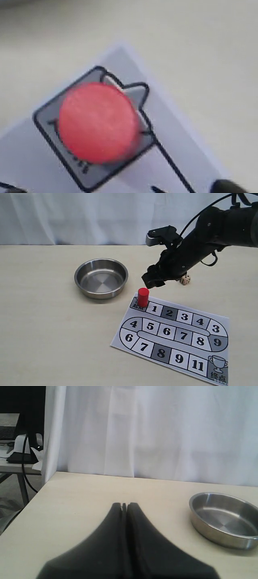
**Question:** Is point (167,183) less than 21 inches from the camera?
Options: Yes | No
**Answer:** Yes

**Question:** Now determine: point (181,57) or point (91,122), which is farther from the camera?
Options: point (91,122) | point (181,57)
**Answer:** point (181,57)

**Question:** Could you estimate how far point (247,12) is from the camera?
Options: 10 inches | 20 inches
**Answer:** 10 inches

**Question:** how far away is point (247,12) from point (167,183)
Options: 4 inches | 7 inches
**Answer:** 4 inches

**Question:** What is the depth value of point (81,38)?
Options: 10 inches | 6 inches
**Answer:** 10 inches

